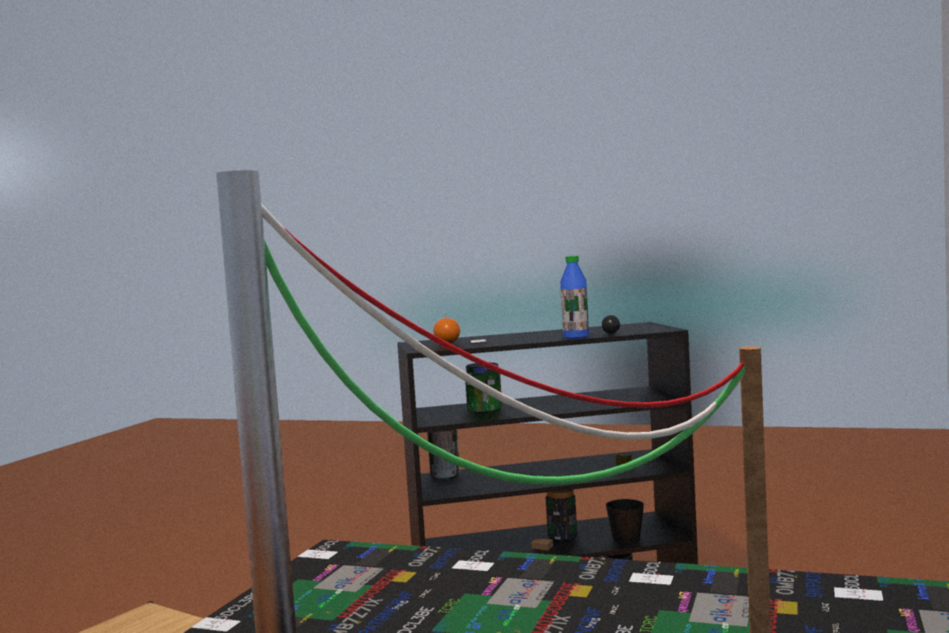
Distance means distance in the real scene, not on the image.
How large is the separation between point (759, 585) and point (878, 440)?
13.312ft

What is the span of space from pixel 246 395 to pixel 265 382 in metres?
0.011

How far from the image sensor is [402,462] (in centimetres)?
435.5

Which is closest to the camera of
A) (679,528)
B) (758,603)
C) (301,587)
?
(758,603)

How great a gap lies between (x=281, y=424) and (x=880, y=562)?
367.1cm

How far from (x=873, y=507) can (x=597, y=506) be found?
3.263ft

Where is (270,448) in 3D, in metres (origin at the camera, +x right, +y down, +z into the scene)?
(-0.096, 0.062, 0.421)

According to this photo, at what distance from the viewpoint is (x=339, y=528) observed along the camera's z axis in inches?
133.61

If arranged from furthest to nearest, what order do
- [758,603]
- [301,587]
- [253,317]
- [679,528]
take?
[679,528] > [301,587] > [758,603] > [253,317]

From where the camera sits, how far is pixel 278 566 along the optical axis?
42.5 cm

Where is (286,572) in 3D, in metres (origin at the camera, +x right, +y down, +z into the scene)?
(-0.090, 0.122, 0.429)

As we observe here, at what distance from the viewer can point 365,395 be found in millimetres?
445

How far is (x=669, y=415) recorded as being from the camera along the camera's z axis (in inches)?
84.30

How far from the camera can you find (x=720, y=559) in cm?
283.9

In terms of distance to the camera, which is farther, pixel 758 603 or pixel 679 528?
pixel 679 528

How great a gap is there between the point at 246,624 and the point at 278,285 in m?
0.581

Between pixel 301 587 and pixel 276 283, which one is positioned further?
pixel 301 587

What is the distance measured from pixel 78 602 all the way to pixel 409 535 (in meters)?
1.104

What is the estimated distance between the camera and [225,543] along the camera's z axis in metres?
3.295

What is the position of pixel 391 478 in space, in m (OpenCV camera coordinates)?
(-0.374, 0.733, 4.065)

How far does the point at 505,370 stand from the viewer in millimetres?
475

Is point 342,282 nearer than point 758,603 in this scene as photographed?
Yes

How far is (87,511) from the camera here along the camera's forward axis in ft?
12.569
